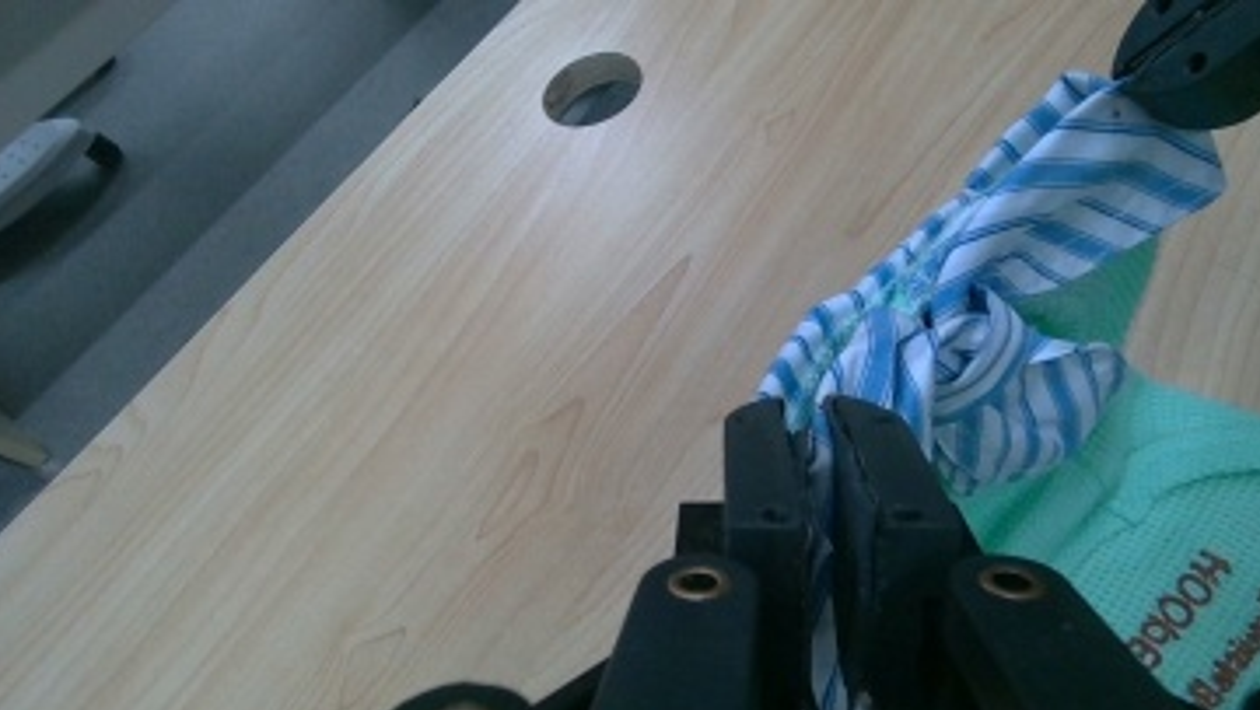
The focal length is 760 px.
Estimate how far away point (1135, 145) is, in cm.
11.4
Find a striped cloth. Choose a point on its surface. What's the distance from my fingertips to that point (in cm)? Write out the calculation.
Where the fingertips would meet: at (797, 463), depth ≈ 11.2 cm
Striped cloth: at (922, 344), depth ≈ 10.7 cm
Ahead = object depth - fingertip depth = 10.7 - 11.2 = -0.5 cm
Right of the fingertips ≈ 1.7 cm
Down from the fingertips ≈ -1.7 cm
Total distance = sqrt(ahead^2 + right^2 + down^2) = sqrt((-0.5)^2 + 1.7^2 + (-1.7)^2) = 2.5 cm
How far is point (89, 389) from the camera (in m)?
1.056
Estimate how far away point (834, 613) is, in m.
0.091
